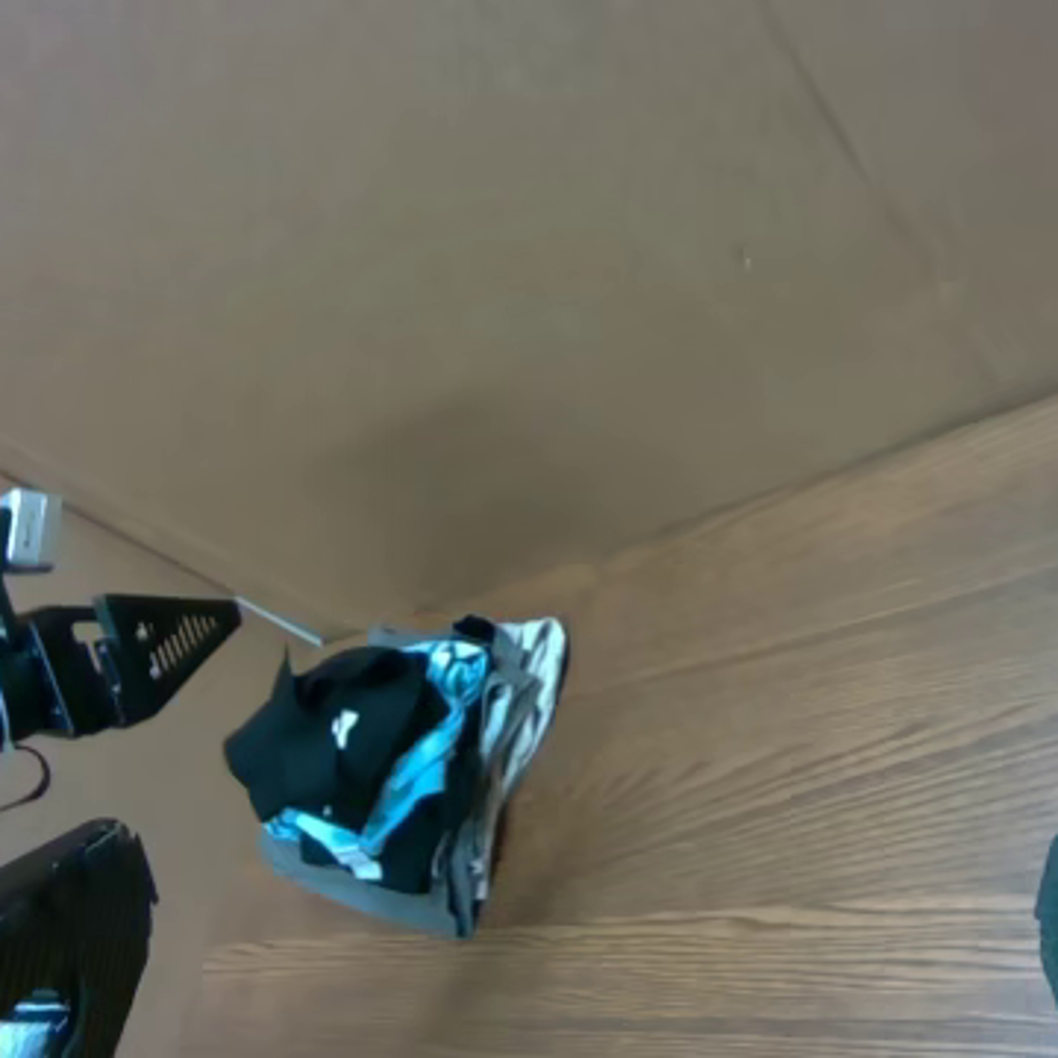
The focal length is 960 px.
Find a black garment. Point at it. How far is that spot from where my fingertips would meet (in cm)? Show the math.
Where the fingertips would meet: pixel (591, 874), depth ≈ 9.5 cm
Black garment: pixel (345, 718), depth ≈ 81.7 cm
Ahead = object depth - fingertip depth = 81.7 - 9.5 = 72.2 cm
Right of the fingertips ≈ -21.3 cm
Down from the fingertips ≈ 13.2 cm
Distance = √(ahead² + right² + down²) = √(72.2² + (-21.3)² + 13.2²) = 76.4 cm
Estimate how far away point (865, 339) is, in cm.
73.7
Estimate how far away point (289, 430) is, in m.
0.893
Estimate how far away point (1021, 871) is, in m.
0.586
